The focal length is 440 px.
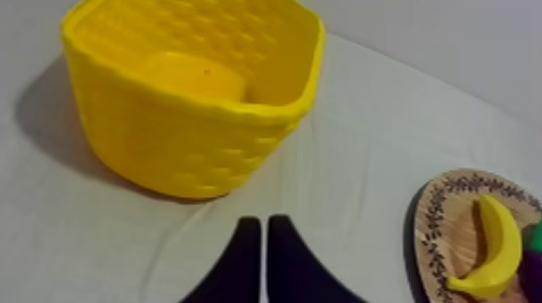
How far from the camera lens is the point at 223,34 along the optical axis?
0.48 metres

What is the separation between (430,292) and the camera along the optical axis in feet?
1.17

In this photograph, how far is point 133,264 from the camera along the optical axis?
30.2 cm

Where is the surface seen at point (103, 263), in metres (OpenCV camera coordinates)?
(-0.120, 0.081, 0.293)

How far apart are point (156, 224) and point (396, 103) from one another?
0.41 meters

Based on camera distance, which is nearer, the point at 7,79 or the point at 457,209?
the point at 7,79

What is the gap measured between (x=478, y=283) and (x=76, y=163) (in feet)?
1.24

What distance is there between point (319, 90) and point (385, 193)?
0.570 feet

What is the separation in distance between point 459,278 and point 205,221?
0.814ft

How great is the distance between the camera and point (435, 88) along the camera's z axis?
0.70 metres

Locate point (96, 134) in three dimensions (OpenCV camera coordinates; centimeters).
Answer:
(-13.7, -1.3, 32.8)

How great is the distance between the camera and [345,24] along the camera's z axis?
68.1cm

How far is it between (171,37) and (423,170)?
1.097ft

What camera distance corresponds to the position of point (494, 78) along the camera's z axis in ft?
2.30

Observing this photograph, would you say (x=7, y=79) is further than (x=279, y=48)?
No

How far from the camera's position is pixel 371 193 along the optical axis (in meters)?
0.45

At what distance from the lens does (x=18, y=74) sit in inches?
15.53

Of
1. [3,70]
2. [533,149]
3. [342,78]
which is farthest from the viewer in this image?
[533,149]

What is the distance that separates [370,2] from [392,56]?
103 mm

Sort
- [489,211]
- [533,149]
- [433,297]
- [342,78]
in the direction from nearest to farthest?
[433,297], [489,211], [342,78], [533,149]

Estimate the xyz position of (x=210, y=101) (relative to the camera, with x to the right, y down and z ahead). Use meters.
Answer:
(-0.038, -0.031, 0.272)

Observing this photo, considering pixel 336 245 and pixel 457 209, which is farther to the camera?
pixel 457 209

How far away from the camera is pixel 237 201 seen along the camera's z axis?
0.39 m
